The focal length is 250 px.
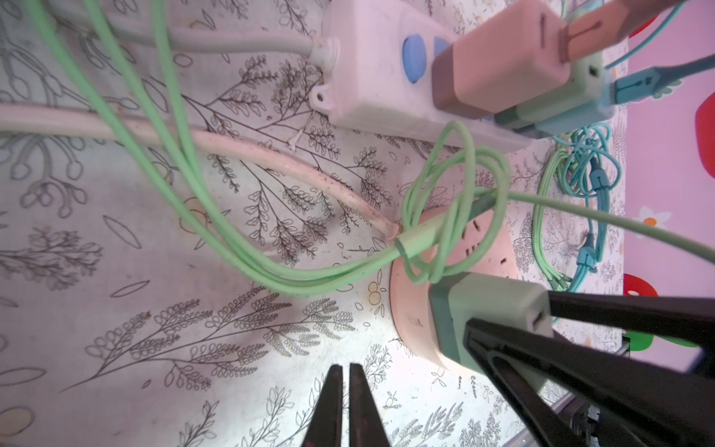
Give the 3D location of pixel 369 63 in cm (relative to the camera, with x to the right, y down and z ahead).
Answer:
(1.0, -6.8, 10.7)

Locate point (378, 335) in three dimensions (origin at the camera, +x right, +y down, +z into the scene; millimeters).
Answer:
(19, 57, 151)

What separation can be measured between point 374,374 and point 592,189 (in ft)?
1.21

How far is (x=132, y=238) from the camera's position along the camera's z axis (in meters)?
0.09

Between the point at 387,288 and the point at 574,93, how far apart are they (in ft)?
0.46

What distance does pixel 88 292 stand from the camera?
0.08m

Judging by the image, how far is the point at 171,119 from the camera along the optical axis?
0.09 meters

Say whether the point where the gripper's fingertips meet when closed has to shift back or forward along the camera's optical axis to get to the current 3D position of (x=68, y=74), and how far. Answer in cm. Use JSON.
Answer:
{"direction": "back", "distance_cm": 1.7}

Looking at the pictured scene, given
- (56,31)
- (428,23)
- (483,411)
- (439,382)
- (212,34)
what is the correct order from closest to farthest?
(56,31) → (212,34) → (428,23) → (439,382) → (483,411)

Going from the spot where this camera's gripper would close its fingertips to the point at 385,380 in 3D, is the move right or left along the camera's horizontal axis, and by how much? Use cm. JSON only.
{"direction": "right", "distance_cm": 2.5}

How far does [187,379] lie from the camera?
0.10 metres

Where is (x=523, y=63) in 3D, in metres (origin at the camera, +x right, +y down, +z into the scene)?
(0.069, -0.063, 0.098)

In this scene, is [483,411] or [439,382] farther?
[483,411]

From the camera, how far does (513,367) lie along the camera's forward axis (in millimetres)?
101

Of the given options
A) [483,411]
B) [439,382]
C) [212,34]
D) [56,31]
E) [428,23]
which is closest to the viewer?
[56,31]

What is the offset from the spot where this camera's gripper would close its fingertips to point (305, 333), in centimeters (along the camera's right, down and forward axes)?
(-2.0, -0.5, 3.1)

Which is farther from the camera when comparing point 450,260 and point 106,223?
point 450,260

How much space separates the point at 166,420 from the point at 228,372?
24 mm

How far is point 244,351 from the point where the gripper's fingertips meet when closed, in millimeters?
47

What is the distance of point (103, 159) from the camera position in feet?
0.27

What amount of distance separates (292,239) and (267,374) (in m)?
0.06

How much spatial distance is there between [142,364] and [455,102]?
0.17 m

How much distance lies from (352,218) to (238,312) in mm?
71

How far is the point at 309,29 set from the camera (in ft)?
0.41

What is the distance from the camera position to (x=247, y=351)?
110 mm

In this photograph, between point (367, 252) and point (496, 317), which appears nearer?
point (496, 317)

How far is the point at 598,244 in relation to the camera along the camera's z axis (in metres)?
0.30
